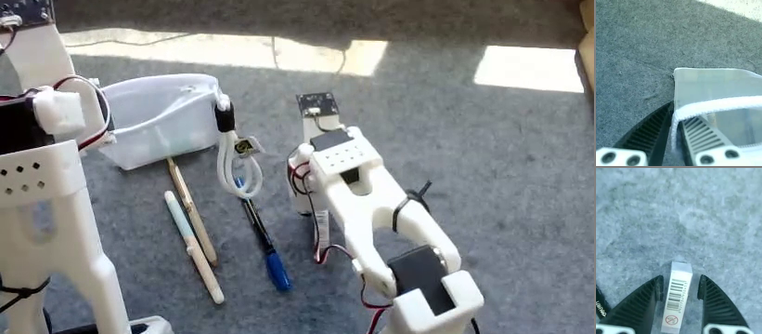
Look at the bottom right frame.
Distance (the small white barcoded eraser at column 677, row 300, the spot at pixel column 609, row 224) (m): 0.07
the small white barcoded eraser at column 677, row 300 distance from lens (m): 0.12
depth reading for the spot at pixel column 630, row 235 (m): 0.11
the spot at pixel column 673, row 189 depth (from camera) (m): 0.10
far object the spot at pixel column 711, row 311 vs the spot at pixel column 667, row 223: spot at pixel column 667, row 223
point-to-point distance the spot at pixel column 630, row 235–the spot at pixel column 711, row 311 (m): 0.07
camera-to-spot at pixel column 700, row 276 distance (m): 0.12
